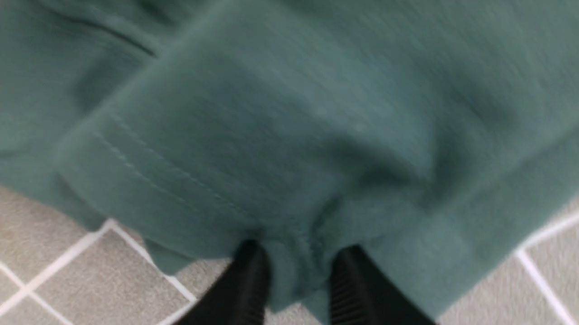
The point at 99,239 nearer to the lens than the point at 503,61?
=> no
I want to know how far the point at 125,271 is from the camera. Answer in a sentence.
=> The estimated depth of the point at 125,271 from the camera is 13.8cm.
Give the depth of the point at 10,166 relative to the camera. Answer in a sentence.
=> In this image, the depth of the point at 10,166 is roughly 12.0cm.
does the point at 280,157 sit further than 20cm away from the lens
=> no
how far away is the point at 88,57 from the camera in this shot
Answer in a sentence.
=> The photo places the point at 88,57 at a depth of 10.7cm.
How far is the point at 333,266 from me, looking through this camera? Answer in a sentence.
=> The distance between the camera and the point at 333,266 comes out to 11.0cm.
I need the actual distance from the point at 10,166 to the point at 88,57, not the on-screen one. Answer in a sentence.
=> The distance from the point at 10,166 to the point at 88,57 is 4.3cm.
